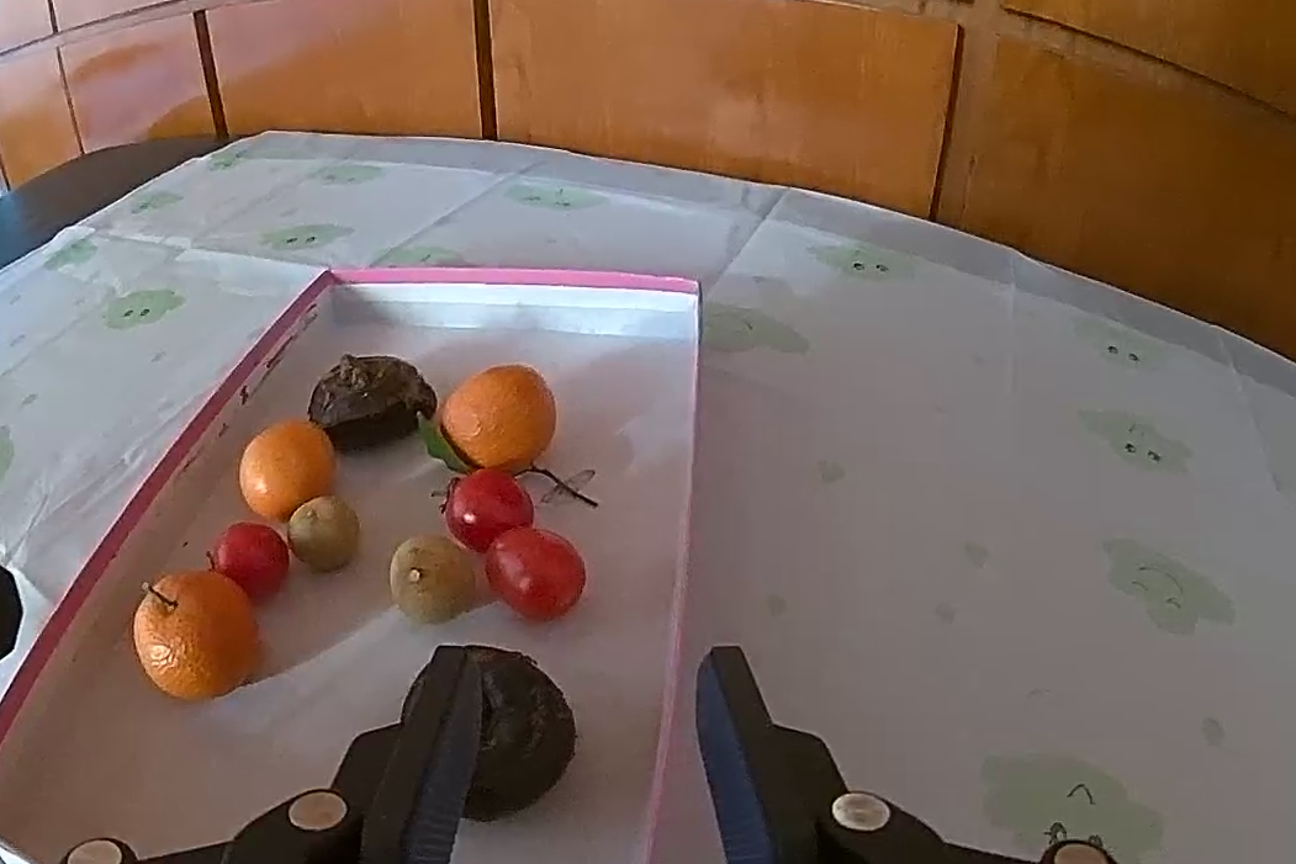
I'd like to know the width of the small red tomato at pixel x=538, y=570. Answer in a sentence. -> For the small red tomato at pixel x=538, y=570, the width is 30 mm.
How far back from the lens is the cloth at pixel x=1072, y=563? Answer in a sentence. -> Looking through the camera, the cloth at pixel x=1072, y=563 is about 252 mm away.
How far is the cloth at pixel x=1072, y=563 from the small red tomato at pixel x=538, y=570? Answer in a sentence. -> The straight-line distance between the cloth at pixel x=1072, y=563 and the small red tomato at pixel x=538, y=570 is 206 mm.
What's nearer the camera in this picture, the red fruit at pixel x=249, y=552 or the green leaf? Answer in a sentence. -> Of the two, the red fruit at pixel x=249, y=552 and the green leaf, the one nearest the camera is the red fruit.
